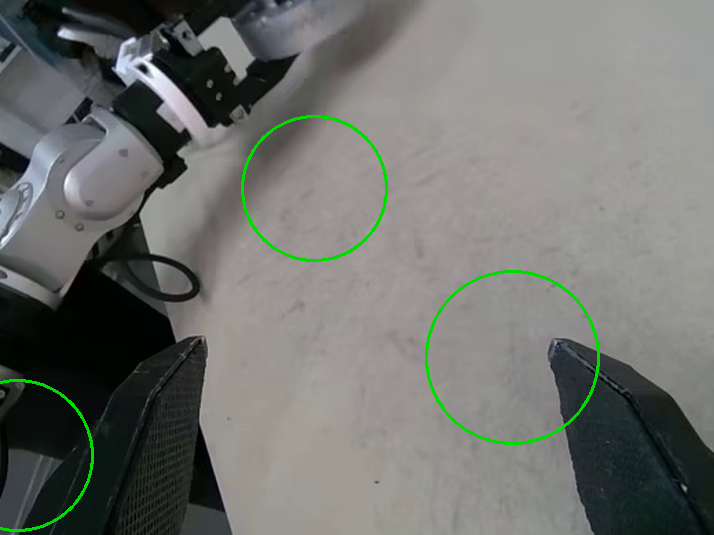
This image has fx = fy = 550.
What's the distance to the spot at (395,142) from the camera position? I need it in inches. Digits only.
11.3
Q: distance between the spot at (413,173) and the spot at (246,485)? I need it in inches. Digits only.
6.5
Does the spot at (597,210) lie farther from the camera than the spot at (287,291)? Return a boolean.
false
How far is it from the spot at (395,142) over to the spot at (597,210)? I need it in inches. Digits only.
4.7
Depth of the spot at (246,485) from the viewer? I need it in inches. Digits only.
9.4
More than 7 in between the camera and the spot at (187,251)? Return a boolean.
true
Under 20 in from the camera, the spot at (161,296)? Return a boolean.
true
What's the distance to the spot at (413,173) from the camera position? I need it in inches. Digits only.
10.6
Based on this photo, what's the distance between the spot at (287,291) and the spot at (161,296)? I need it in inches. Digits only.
4.2
